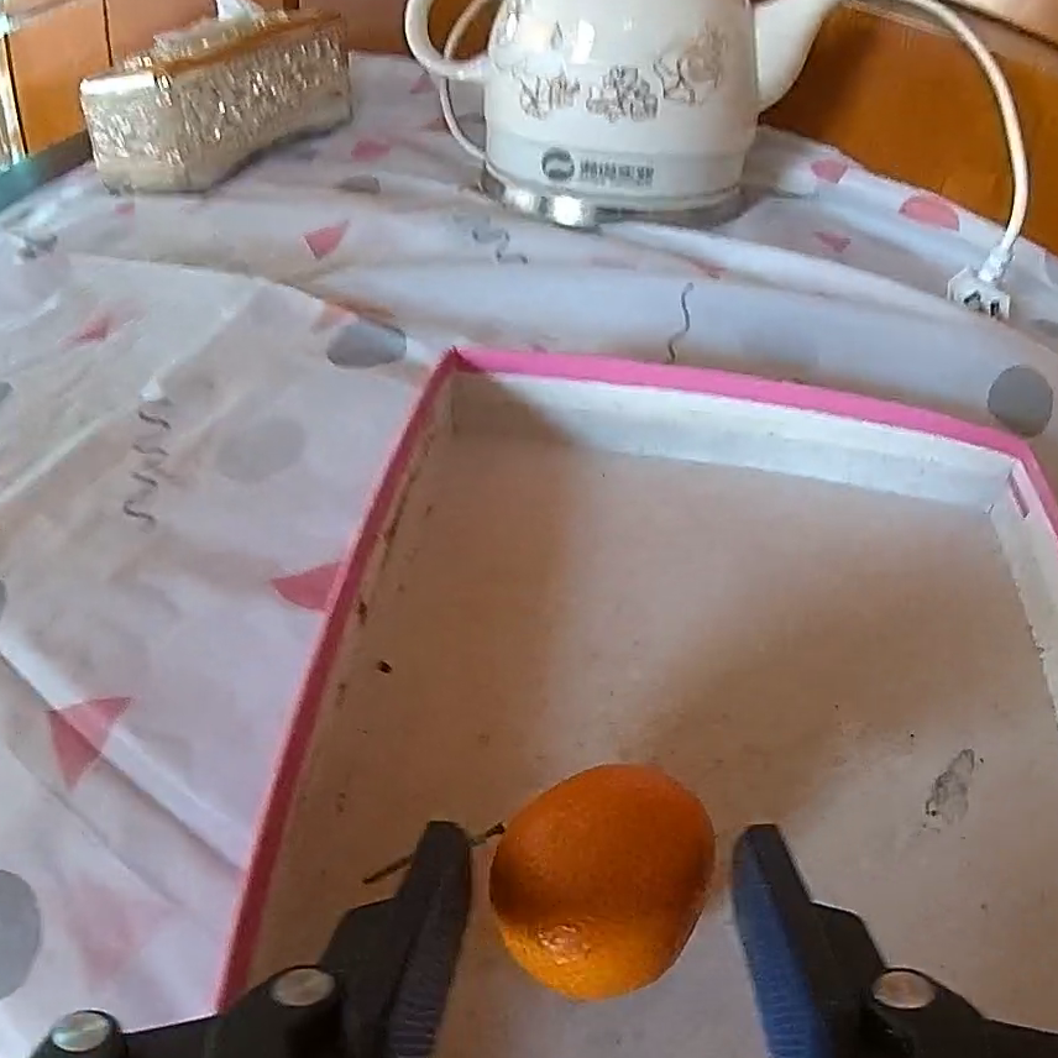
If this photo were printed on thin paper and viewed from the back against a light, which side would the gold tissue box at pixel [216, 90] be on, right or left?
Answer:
right
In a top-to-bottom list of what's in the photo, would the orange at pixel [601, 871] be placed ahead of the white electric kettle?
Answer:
no
